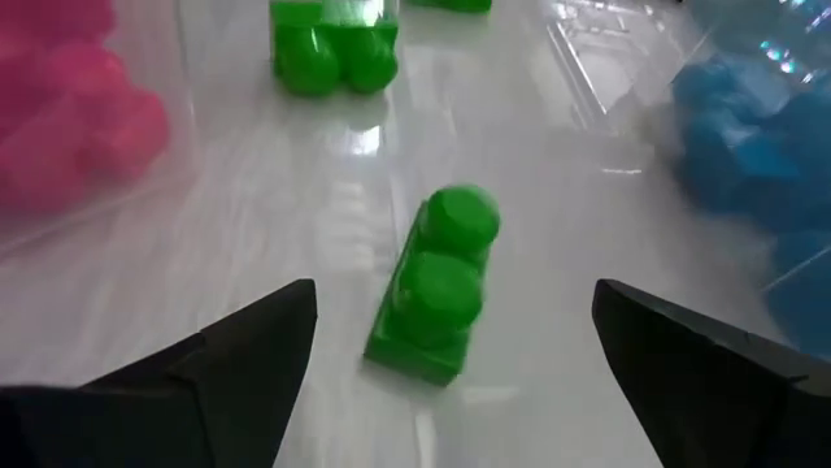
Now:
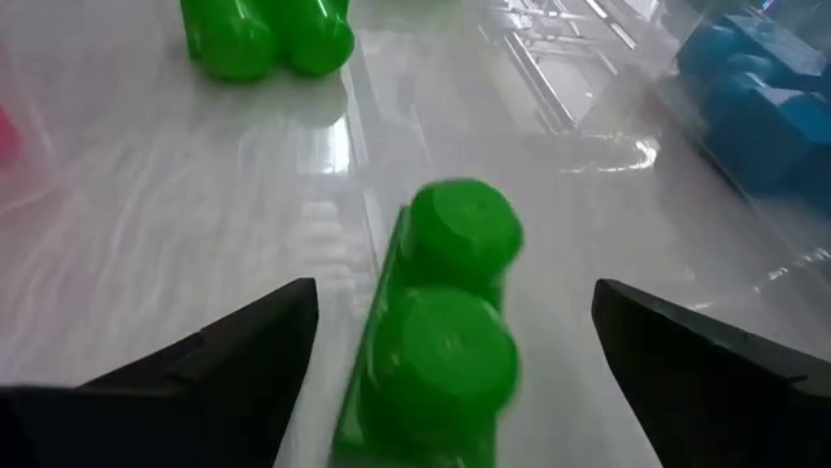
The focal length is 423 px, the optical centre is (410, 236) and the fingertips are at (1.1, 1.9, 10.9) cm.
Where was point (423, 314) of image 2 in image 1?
[428, 268]
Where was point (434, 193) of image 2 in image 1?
[444, 195]
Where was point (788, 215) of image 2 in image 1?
[731, 231]
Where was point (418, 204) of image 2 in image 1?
[433, 203]
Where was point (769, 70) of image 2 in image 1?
[742, 107]
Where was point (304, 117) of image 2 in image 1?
[355, 125]
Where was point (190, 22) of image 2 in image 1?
[279, 51]
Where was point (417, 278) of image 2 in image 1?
[428, 246]
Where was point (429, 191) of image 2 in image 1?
[440, 194]
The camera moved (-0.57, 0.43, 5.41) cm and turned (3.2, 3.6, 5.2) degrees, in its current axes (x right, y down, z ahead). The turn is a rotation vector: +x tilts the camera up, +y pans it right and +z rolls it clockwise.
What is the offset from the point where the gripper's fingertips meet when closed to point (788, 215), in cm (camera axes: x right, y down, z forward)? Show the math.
Same point in image 1: (731, 231)
Lens distortion: small
Without the rotation = (731, 231) rotated by (-3.2, -3.6, -5.2) degrees = (690, 228)
Shift in x = 690 - 788 = -98 px
Pixels from centre = 690 - 410 = 280 px
Depth = (focal length × move right - pixels from centre × move ahead) / shift = (423 × (-0.57) - 280 × 5.41) / (-98) = (-241.11 - 1514.8) / (-98) = -1755.91 / (-98) = 17.9 cm
Right of the camera ≈ 16.3 cm
Down from the camera ≈ -0.9 cm
Offset = (right, down, depth) - fingertips = (16.3, -0.9, 17.9) - (1.1, 1.9, 10.9) = (15.2, -2.8, 7.0) cm
Between the fingers? no
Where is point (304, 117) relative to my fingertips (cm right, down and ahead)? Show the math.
Same point in image 1: (355, 125)
Lens distortion: small
Without the rotation = (355, 125) rotated by (-3.2, -3.6, -5.2) degrees = (320, 155)
Shift in y = 155 - 117 = 38 px
Pixels from centre = 155 - 236 = -81 px
Depth = (focal length × move down - pixels from centre × move ahead) / shift = (423 × 0.43 - (-81) × 5.41) / 38 = (181.89 - (-438.21)) / 38 = 620.1 / 38 = 16.3 cm
Right of the camera = (x - centre x) × depth / focal length = (304 - 410) × 16.3 / 423 = -4.1 cm
Down from the camera = (y - centre y) × depth / focal length = (117 - 236) × 16.3 / 423 = -4.6 cm
Offset = (right, down, depth) - fingertips = (-4.1, -4.6, 16.3) - (1.1, 1.9, 10.9) = (-5.2, -6.5, 5.4) cm
Between the fingers? no
